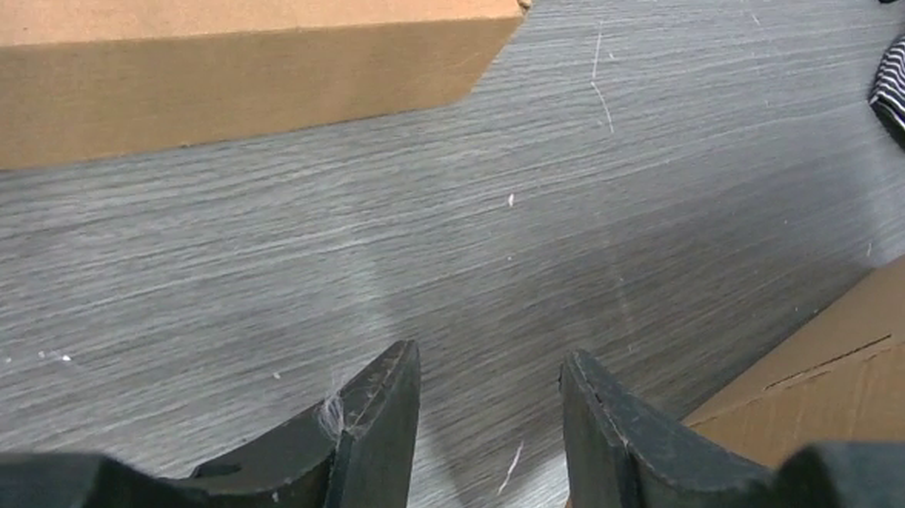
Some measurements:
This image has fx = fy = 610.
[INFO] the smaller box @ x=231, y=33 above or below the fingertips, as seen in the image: Above.
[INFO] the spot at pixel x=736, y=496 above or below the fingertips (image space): Below.
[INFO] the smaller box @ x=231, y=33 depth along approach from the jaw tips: 78 mm.
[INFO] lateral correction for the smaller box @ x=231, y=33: Left 71 mm.
